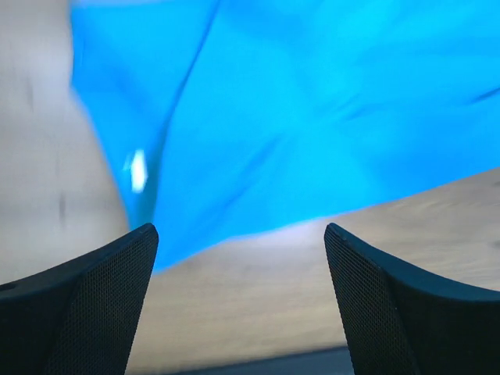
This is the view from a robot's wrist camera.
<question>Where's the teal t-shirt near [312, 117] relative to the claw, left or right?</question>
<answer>right</answer>
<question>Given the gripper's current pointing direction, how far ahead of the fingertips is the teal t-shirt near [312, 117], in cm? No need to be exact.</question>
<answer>approx. 20 cm</answer>
